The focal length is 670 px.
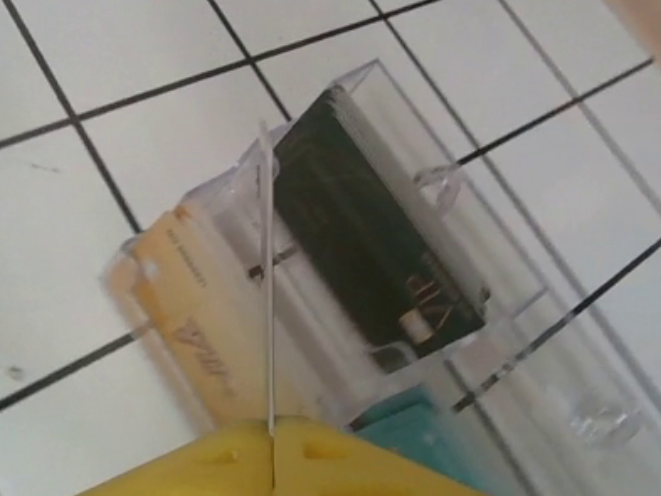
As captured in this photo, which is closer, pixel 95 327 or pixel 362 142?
pixel 362 142

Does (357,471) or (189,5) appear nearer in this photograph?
(357,471)

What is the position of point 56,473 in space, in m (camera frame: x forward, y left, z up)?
(0.234, 0.099, -0.081)

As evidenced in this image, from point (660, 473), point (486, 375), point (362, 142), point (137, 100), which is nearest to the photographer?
point (362, 142)

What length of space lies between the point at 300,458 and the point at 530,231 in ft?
1.06

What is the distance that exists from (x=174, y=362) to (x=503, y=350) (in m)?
0.16

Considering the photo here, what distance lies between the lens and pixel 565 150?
0.42 metres

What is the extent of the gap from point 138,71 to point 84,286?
112 mm

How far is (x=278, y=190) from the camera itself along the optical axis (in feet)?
0.80

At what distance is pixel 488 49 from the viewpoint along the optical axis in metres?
0.42

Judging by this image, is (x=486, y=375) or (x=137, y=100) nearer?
(x=137, y=100)

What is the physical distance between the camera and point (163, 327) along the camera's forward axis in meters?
0.25

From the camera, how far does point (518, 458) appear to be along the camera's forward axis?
31.9 centimetres

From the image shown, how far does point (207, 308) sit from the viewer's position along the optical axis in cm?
23.8

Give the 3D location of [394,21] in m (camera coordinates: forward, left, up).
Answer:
(0.398, -0.038, 0.136)

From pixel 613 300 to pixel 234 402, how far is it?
238 millimetres

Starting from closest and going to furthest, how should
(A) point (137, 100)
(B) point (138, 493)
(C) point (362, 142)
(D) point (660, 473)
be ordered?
(B) point (138, 493)
(C) point (362, 142)
(A) point (137, 100)
(D) point (660, 473)

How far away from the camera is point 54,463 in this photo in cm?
23.5

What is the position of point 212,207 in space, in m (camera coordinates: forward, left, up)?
(0.240, 0.043, 0.015)

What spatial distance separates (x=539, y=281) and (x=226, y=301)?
0.19m

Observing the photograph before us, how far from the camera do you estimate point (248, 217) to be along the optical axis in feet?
0.81

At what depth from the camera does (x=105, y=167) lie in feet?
0.94

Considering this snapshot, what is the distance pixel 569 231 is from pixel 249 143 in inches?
7.53
